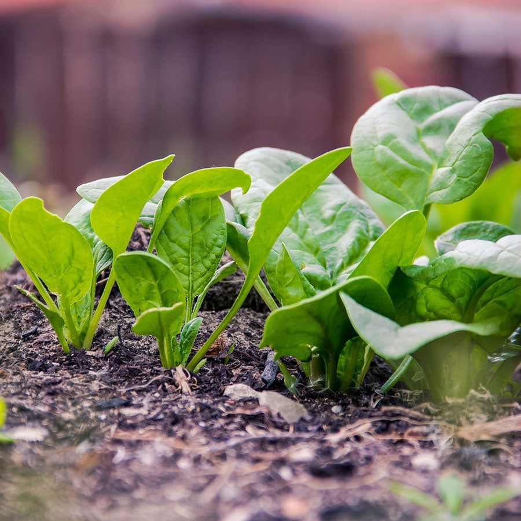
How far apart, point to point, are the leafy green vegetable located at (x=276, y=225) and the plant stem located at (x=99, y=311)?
9.8 centimeters.
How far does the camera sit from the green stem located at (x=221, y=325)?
42.9 centimeters.
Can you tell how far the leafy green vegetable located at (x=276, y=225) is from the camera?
40.6 centimeters.
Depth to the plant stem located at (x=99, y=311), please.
44.1 centimeters.
